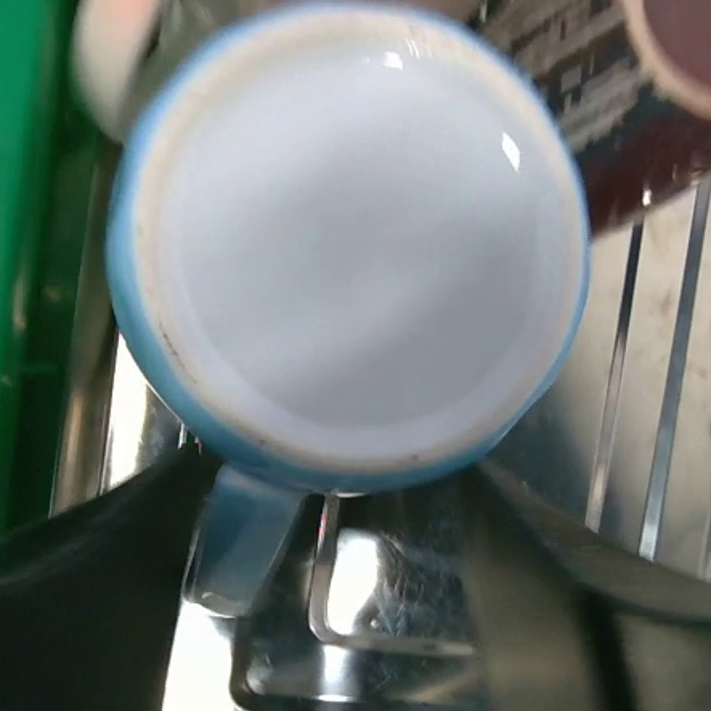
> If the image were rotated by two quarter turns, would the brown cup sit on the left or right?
Left
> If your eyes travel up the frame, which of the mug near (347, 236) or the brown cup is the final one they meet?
The brown cup
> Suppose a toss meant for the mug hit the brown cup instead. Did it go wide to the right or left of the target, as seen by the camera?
Right
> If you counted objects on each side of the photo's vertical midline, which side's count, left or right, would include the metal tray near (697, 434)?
Right
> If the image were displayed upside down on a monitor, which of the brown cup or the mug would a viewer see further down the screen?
The brown cup
